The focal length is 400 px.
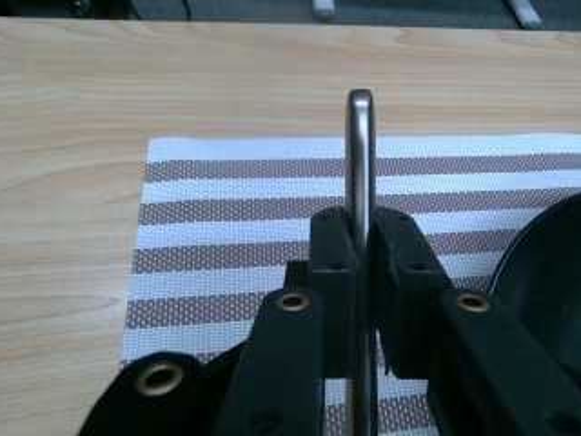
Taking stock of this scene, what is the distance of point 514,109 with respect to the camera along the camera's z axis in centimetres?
22.4

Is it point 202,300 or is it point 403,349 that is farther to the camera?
point 202,300

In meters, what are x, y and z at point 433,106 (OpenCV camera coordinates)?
(0.083, -0.065, 0.223)

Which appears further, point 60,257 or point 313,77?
point 313,77

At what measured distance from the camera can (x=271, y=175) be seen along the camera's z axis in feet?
0.631

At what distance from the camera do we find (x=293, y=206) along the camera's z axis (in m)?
0.184

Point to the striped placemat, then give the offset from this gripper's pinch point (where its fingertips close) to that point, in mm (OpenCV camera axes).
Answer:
[235, 237], offset (-42, 1, 63)

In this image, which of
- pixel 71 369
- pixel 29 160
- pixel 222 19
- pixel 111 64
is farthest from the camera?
pixel 222 19

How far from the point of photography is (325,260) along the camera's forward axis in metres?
0.082

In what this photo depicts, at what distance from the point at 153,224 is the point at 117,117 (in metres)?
0.068

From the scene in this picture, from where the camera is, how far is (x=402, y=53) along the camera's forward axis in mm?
245

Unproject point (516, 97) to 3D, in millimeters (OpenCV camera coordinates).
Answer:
(138, -74, 230)

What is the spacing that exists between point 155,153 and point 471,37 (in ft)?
0.714

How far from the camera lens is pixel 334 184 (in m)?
0.191

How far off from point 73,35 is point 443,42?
227mm

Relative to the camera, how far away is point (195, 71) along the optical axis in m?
0.227

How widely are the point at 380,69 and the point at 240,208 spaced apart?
127mm

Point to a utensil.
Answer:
(362,155)

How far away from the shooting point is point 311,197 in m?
0.187
